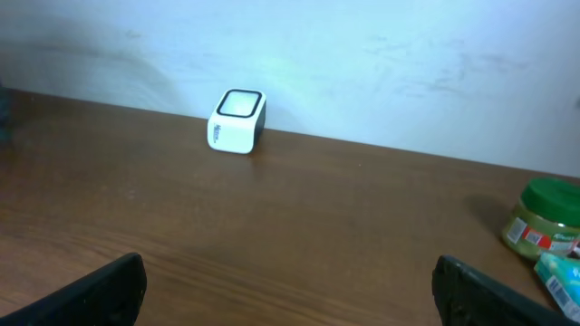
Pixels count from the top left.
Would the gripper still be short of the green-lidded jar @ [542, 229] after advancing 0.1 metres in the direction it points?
Yes.
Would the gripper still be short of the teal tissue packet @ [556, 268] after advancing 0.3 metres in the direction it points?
No.
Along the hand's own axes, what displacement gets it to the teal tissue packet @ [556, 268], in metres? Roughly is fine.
0.28 metres right, then 0.16 metres down, then 0.16 metres forward.
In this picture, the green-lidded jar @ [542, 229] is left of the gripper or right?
Right.
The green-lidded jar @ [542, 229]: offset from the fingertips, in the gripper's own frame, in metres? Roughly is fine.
0.29 metres right, then 0.14 metres down, then 0.20 metres forward.
